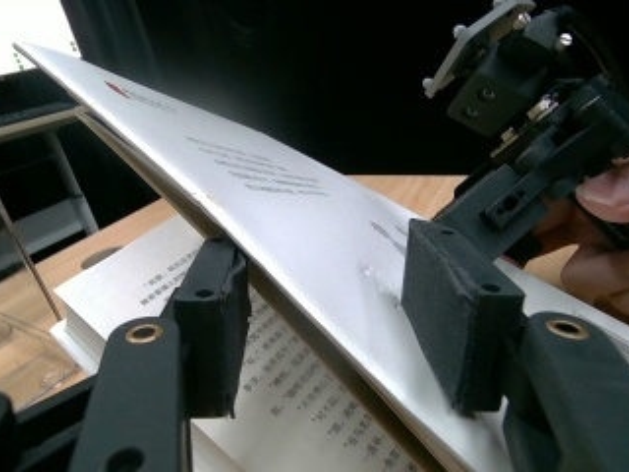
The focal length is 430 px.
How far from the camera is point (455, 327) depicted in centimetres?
7.6

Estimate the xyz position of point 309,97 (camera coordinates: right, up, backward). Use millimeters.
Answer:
(-19, 465, -1437)

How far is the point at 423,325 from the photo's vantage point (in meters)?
0.091

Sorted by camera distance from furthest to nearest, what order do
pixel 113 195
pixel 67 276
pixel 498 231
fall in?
pixel 113 195 > pixel 67 276 > pixel 498 231

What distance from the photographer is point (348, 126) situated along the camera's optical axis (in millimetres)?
1408

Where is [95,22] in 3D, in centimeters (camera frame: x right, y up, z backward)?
(-110.4, 107.5, -206.9)

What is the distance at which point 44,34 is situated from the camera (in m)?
1.535

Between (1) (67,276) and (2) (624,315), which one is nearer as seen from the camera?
(2) (624,315)

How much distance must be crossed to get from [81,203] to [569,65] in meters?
1.945

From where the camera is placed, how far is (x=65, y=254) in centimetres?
47.6

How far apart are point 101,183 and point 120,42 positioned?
30.00 inches

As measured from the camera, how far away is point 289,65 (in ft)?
4.675

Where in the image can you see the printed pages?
(282,392)

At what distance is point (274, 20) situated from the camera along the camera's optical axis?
1.387m

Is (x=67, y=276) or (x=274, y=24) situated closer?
(x=67, y=276)

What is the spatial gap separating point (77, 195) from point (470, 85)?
1.902 metres

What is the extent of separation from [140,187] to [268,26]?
51.79 inches

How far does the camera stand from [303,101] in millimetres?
1454
